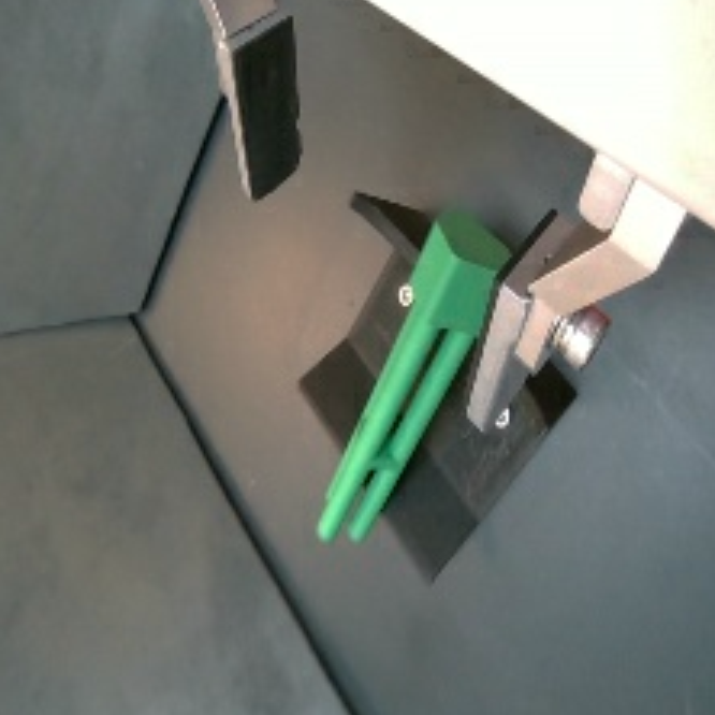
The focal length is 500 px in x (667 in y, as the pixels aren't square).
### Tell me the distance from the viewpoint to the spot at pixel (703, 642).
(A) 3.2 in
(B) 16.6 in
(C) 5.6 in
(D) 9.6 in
D

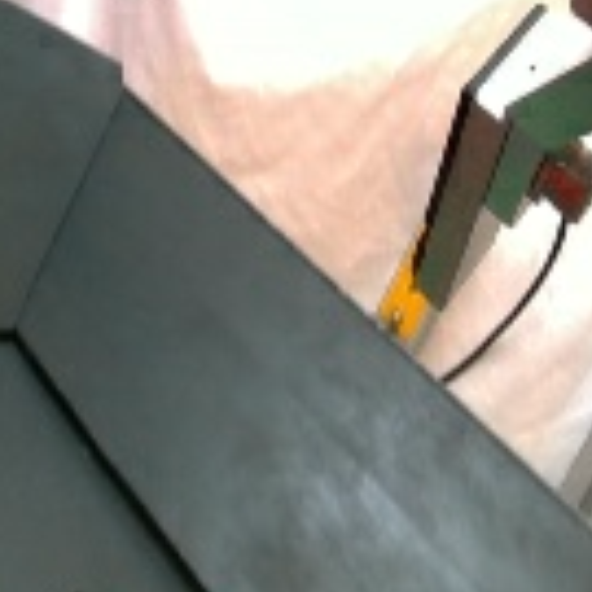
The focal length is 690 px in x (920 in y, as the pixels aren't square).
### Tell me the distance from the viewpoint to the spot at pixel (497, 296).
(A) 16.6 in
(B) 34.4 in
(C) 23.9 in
C

